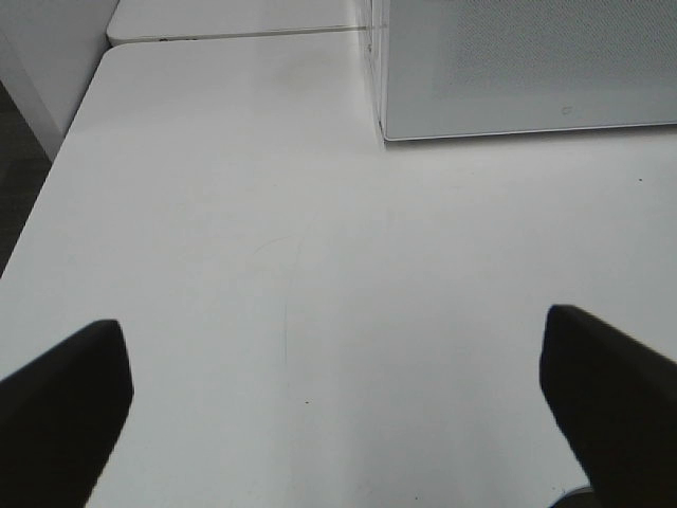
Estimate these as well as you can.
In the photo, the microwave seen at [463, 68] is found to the right of the gripper.
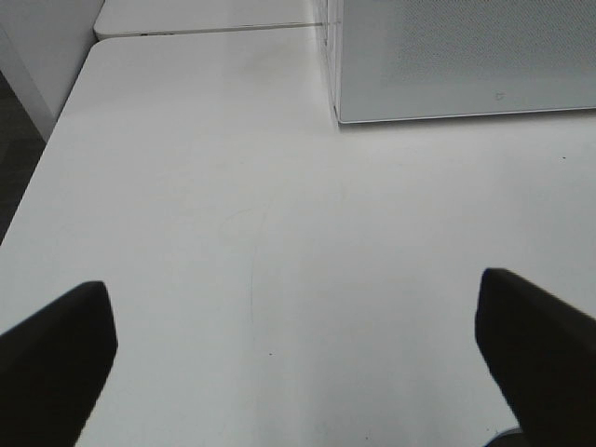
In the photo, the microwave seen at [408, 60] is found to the right of the gripper.
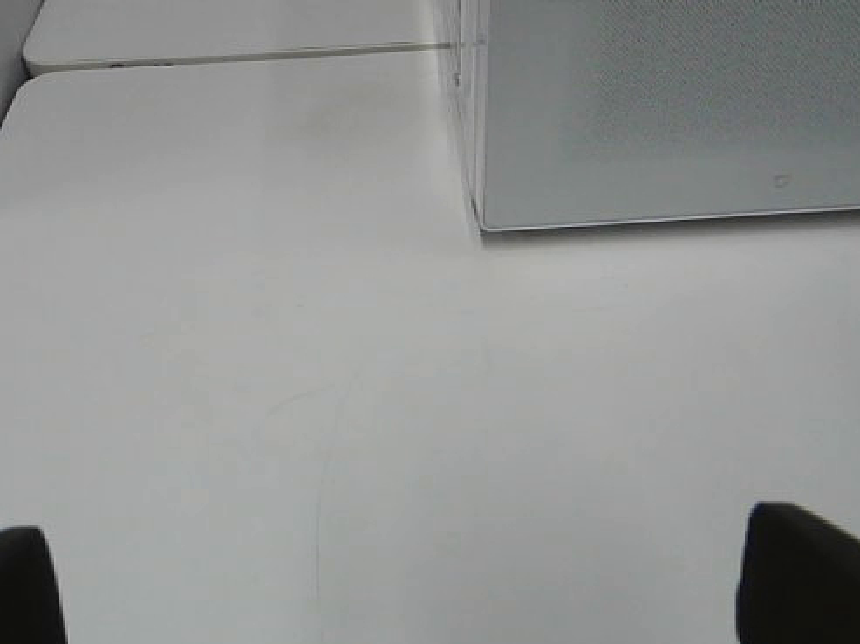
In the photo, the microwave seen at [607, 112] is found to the right of the gripper.
